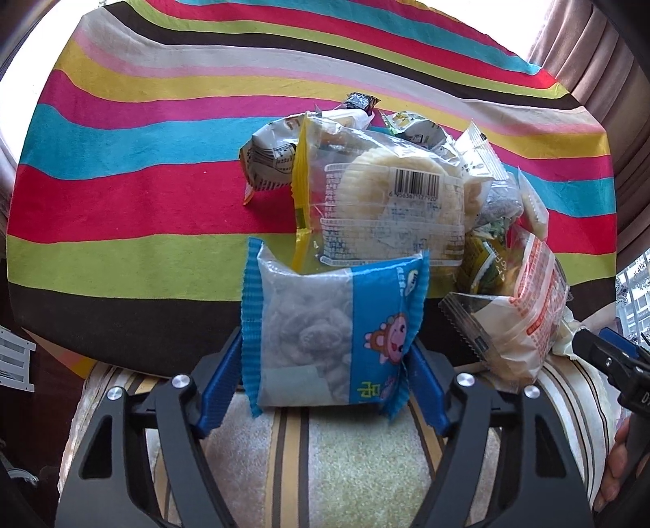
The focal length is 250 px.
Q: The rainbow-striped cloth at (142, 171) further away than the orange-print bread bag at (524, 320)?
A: yes
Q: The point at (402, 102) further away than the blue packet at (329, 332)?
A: yes
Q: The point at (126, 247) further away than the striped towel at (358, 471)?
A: yes
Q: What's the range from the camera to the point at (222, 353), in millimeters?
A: roughly 89 mm
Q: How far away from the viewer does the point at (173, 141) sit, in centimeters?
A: roughly 17.4 cm
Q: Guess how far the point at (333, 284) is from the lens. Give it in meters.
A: roughly 0.090 m
